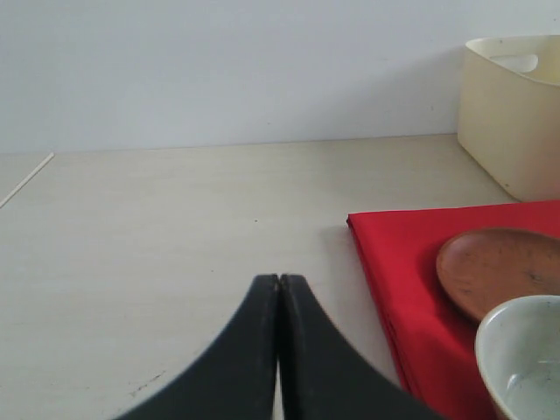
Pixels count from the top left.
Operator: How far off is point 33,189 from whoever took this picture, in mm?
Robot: 582
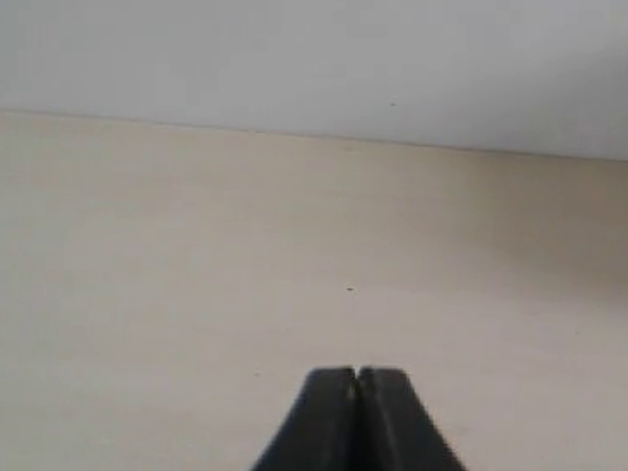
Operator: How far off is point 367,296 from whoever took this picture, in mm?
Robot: 505
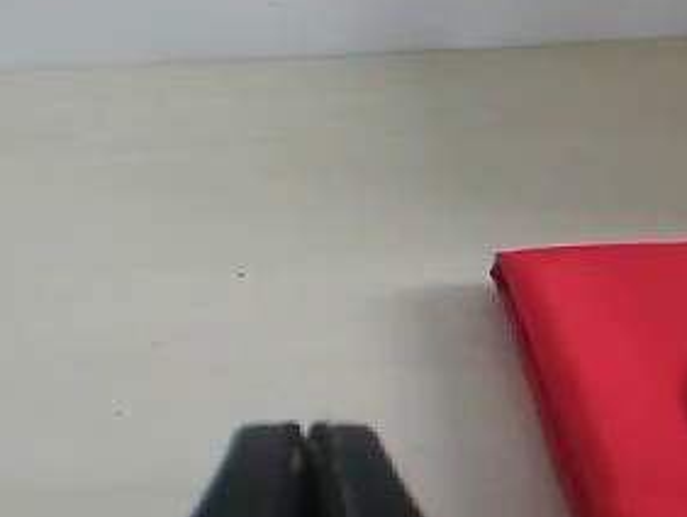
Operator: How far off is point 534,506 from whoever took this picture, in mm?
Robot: 378
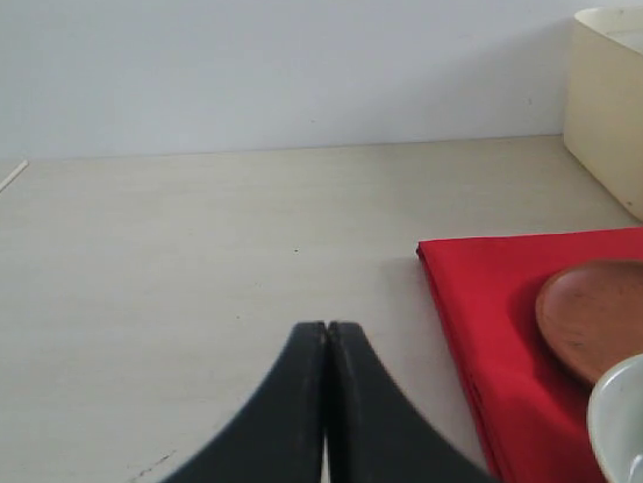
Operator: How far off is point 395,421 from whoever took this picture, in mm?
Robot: 81
